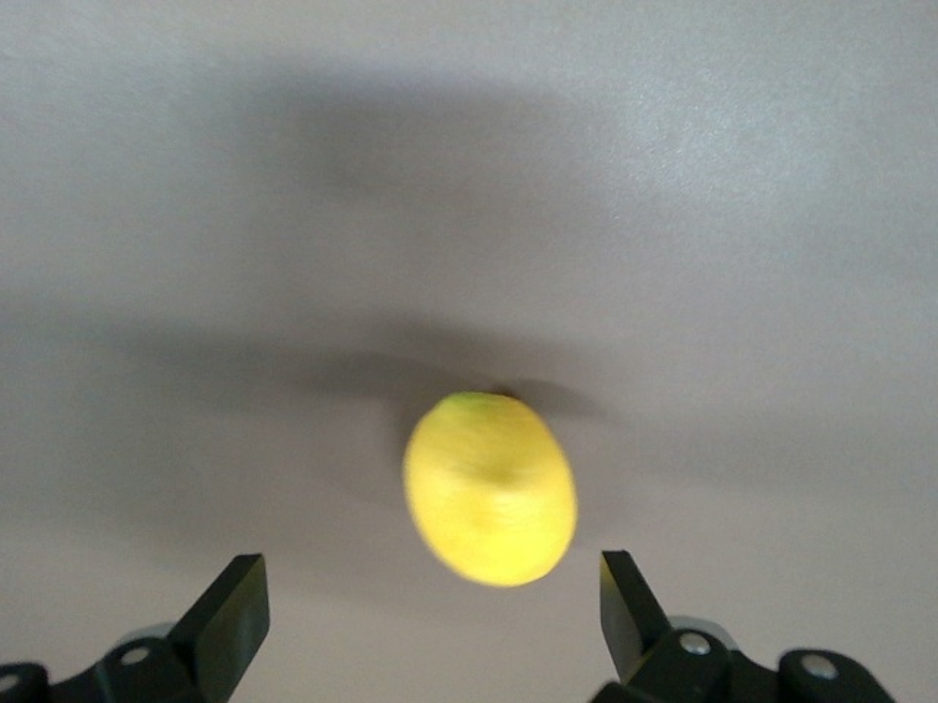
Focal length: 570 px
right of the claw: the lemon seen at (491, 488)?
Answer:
yes
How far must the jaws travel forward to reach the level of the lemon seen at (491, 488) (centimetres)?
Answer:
2.6 cm forward.
